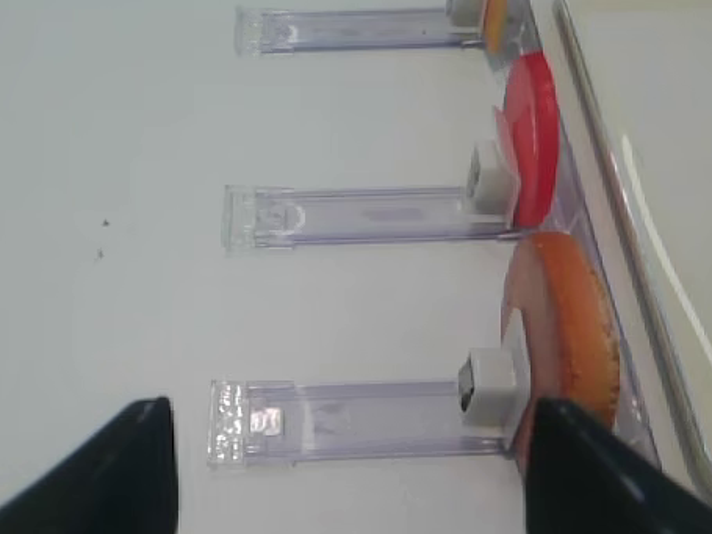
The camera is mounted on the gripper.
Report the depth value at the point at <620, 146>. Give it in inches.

16.9

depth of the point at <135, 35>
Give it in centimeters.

48.3

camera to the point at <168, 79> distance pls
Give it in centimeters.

46.0

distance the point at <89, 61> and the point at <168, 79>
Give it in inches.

2.0

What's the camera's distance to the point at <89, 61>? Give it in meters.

0.468

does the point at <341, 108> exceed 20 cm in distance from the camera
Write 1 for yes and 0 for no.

1

